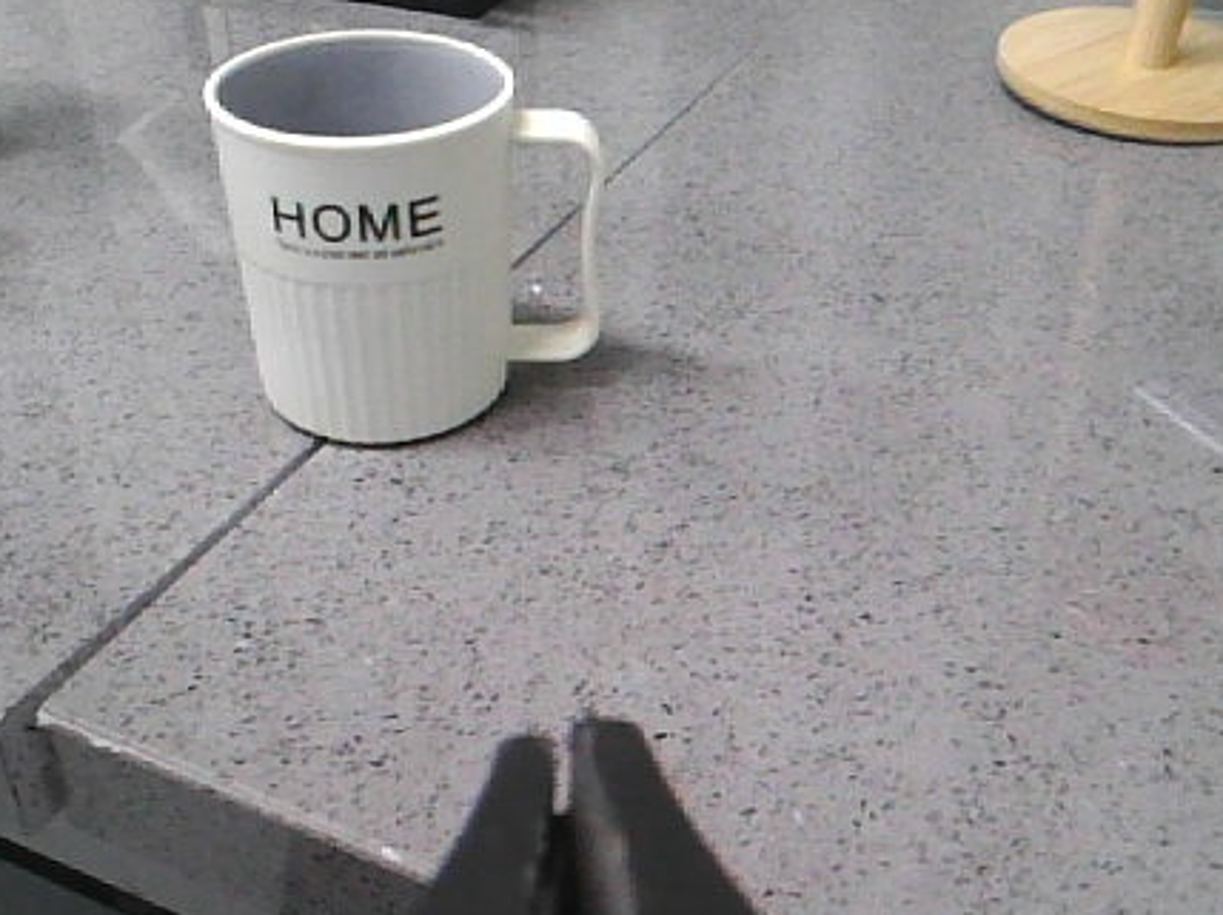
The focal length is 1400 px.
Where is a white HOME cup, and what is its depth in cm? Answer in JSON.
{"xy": [363, 143], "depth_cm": 34.3}
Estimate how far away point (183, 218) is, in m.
0.524
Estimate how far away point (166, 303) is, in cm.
47.4
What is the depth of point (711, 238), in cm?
51.0
